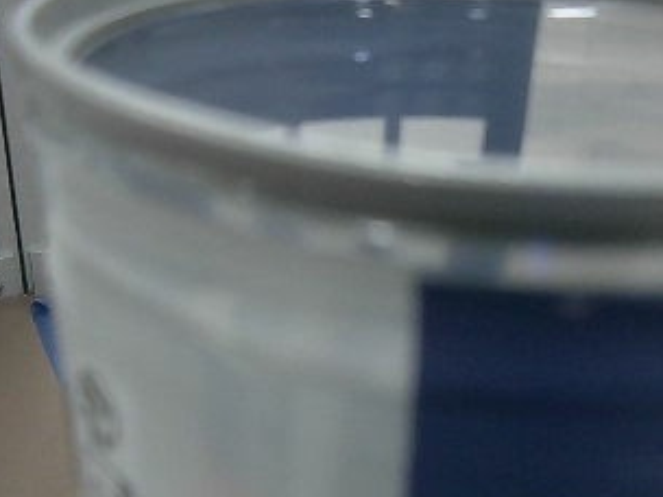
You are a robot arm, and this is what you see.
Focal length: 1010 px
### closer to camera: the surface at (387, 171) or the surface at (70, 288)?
The surface at (387, 171)

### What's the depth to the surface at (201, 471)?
~5.4 in

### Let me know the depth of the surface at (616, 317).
~5.1 in

